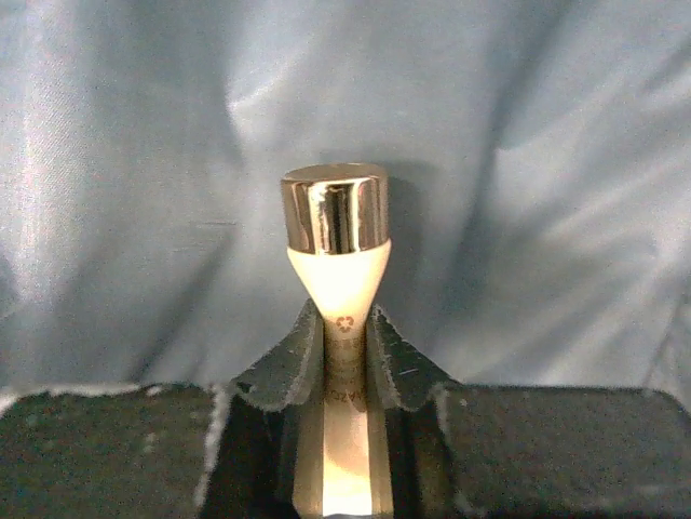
The span of the shiny gold cap from edge to edge is 29 mm.
The shiny gold cap has a depth from the camera of 111 mm.
